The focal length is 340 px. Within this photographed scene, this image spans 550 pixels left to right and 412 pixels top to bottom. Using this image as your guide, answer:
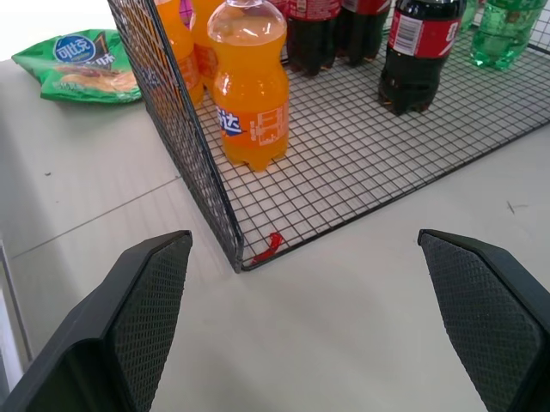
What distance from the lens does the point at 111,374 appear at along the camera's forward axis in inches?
2.37

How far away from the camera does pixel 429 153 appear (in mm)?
320

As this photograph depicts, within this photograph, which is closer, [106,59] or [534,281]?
[534,281]

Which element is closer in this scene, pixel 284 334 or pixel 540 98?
pixel 284 334

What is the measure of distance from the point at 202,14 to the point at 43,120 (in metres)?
0.222

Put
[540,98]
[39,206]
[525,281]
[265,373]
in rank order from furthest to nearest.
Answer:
1. [540,98]
2. [39,206]
3. [265,373]
4. [525,281]

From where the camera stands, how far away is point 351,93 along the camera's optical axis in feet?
1.269

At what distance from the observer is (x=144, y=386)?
0.226 feet

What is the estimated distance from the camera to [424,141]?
332 mm

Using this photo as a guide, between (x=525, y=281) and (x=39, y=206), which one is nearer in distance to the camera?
(x=525, y=281)

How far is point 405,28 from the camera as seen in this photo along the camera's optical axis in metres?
0.288

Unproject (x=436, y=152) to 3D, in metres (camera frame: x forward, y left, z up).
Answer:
(0.320, -0.154, 0.053)

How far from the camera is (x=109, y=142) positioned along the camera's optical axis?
0.343 meters

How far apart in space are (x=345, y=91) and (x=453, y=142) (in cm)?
13.3

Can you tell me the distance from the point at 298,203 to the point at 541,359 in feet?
0.766

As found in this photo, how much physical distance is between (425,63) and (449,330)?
28.1 cm

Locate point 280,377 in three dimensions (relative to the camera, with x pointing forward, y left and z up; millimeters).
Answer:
(197, -3, -100)

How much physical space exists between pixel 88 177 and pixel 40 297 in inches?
4.69

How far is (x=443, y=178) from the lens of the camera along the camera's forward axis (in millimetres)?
297

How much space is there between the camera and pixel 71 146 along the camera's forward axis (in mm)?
341

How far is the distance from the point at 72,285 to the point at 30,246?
5.9 centimetres

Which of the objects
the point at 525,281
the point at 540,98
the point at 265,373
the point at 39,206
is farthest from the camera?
the point at 540,98

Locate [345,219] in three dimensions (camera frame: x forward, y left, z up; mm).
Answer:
(273, -57, -9)
